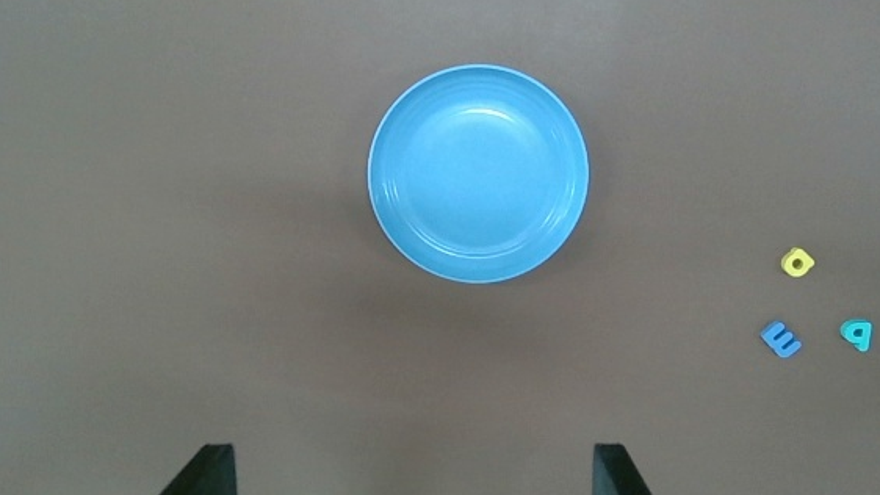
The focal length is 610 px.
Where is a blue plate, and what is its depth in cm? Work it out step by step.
Pixel: (478, 158)
Opposite edges: (401, 96), (555, 250)
Apparent span = sqrt((555 - 401)^2 + (250 - 96)^2) = 218 px
Actual span ≈ 19.6 cm
Depth = focal length * actual span / apparent span = 610 * 19.6 / 218 = 54.8 cm
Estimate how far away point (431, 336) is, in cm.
60.6
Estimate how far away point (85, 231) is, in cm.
58.6
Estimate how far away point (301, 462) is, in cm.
64.3
